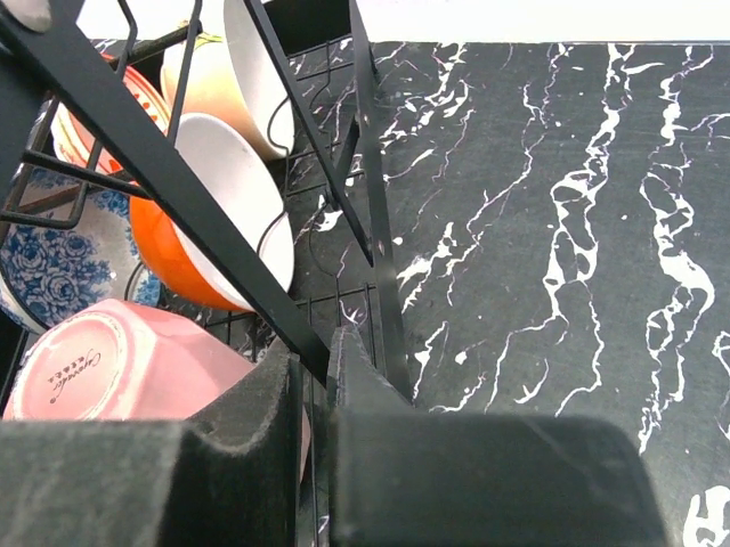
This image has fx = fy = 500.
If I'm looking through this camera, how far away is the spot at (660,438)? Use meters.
0.223

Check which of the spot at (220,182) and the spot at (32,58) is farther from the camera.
spot at (220,182)

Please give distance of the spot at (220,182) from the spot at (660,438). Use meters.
0.265

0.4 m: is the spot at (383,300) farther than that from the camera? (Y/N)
N

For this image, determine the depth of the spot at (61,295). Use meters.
0.320

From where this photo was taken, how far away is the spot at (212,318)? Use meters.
0.336

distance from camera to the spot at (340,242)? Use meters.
0.336

